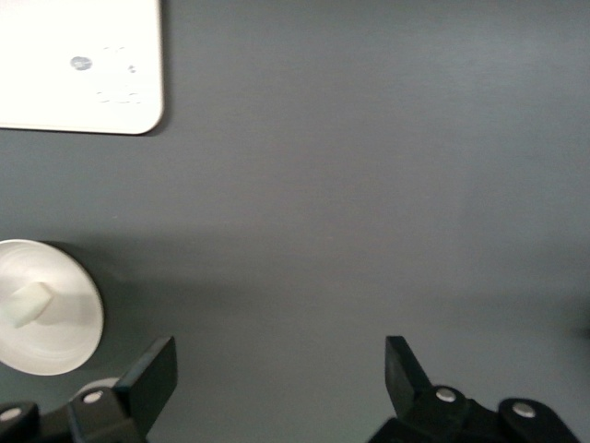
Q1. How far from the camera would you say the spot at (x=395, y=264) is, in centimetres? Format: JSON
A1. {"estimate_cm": 44.4}

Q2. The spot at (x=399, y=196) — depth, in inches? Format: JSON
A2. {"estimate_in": 16.7}

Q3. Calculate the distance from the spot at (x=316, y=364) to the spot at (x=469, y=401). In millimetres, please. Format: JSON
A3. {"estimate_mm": 405}

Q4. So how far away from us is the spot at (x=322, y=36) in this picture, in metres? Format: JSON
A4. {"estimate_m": 0.393}

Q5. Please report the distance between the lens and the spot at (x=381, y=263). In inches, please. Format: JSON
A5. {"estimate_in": 17.5}

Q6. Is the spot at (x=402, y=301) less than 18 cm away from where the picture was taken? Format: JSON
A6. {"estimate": false}

